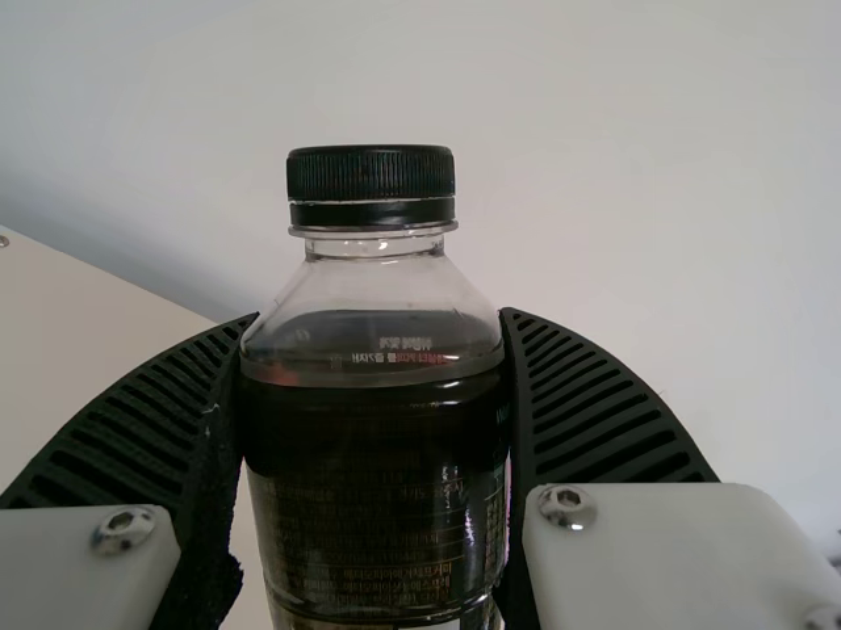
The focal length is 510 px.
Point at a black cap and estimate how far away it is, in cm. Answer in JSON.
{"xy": [386, 187], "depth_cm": 10.0}
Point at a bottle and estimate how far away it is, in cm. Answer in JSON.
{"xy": [372, 397], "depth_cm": 9.2}
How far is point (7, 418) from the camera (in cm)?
41.3
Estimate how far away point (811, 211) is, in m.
0.620
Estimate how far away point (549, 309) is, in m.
0.730
